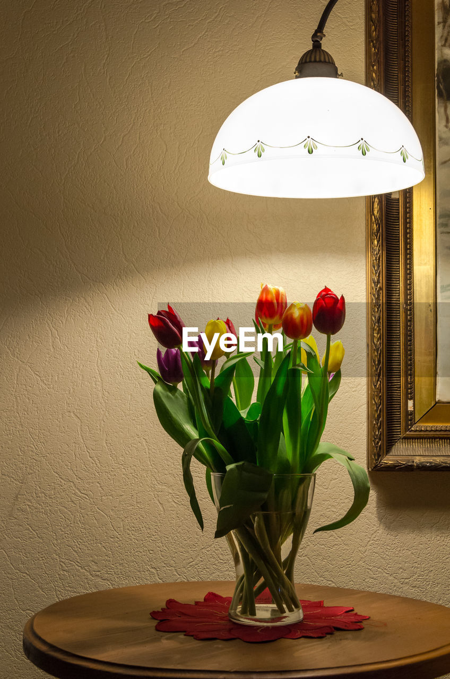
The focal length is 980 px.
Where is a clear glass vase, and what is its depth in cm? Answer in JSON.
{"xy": [270, 551], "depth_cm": 124.9}
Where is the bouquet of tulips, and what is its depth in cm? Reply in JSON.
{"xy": [256, 423], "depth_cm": 131.8}
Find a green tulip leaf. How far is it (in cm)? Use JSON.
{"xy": [273, 417], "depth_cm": 126.5}
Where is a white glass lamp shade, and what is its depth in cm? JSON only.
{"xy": [316, 142], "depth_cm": 128.4}
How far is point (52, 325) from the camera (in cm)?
179.1
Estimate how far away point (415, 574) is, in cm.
179.9
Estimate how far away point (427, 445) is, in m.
1.805
